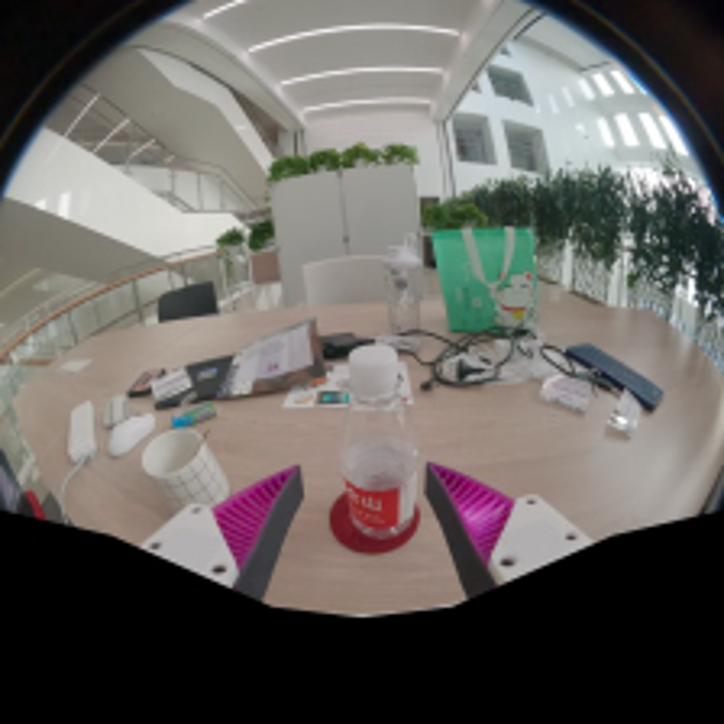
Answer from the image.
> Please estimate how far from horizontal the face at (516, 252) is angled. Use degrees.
86
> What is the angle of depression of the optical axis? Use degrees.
26
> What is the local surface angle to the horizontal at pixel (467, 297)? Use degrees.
89
